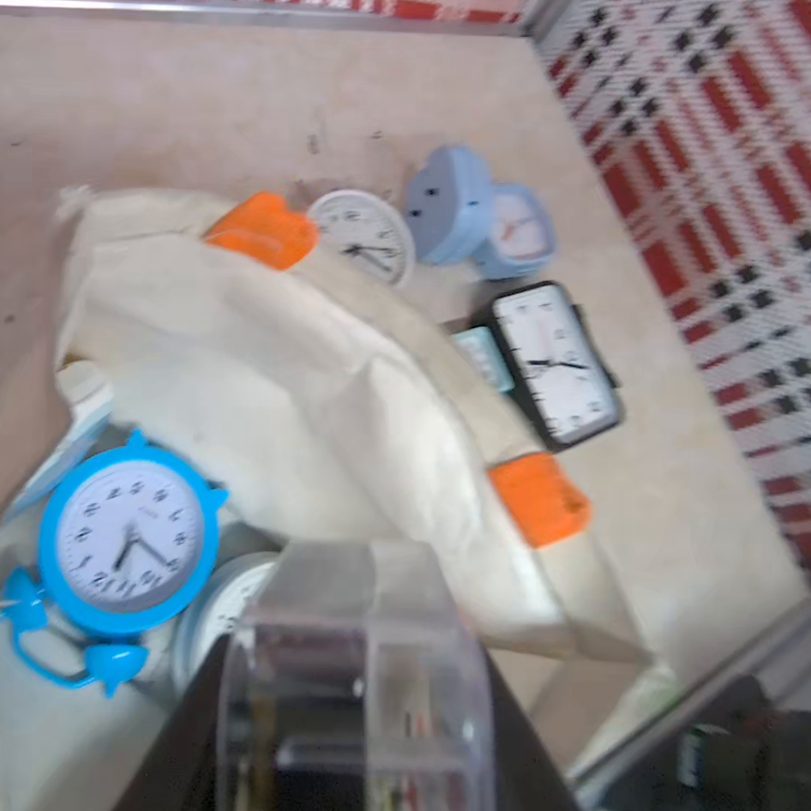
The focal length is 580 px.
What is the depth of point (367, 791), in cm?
6.0
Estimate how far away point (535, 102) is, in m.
0.744
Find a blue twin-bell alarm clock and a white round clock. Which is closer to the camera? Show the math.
Blue twin-bell alarm clock: at (130, 519), depth ≈ 37.2 cm
White round clock: at (364, 229), depth ≈ 51.4 cm
Depths: 37.2 < 51.4
Answer: blue twin-bell alarm clock
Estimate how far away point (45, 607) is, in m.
0.347
